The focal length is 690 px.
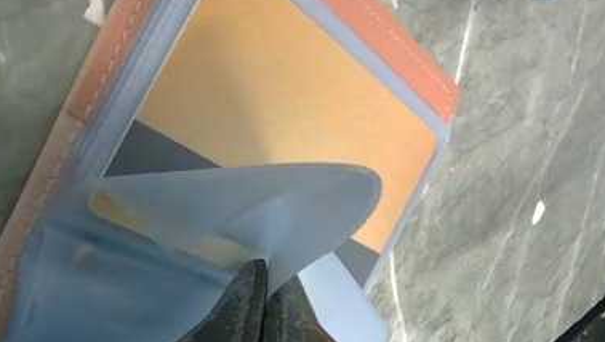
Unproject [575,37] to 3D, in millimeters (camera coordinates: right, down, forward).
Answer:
(102, -50, 259)

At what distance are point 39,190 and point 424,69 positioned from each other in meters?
0.114

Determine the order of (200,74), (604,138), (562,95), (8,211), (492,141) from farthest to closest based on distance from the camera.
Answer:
(604,138), (562,95), (492,141), (200,74), (8,211)

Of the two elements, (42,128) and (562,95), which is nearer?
(42,128)

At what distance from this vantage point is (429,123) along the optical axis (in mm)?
203

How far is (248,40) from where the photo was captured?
0.150 meters

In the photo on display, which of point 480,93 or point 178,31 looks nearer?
point 178,31

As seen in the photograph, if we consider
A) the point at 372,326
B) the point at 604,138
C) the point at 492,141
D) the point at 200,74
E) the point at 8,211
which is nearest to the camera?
the point at 8,211

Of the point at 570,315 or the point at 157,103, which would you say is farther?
the point at 570,315

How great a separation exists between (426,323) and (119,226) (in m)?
0.127

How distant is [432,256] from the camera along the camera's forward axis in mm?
221

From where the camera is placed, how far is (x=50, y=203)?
0.126 m

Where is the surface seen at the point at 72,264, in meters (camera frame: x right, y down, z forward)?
(-0.044, 0.018, 0.130)

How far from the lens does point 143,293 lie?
139mm

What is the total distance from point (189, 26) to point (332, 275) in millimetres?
75

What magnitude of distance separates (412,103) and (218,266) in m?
0.082

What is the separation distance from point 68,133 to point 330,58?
0.226 feet

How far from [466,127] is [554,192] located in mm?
77

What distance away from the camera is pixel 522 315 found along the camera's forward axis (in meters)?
0.279

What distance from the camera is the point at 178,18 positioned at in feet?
0.449

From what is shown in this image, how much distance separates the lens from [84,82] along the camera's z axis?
0.412 ft

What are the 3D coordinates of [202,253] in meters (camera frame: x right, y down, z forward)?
(-0.020, 0.017, 0.140)

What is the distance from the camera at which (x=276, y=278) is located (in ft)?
0.462
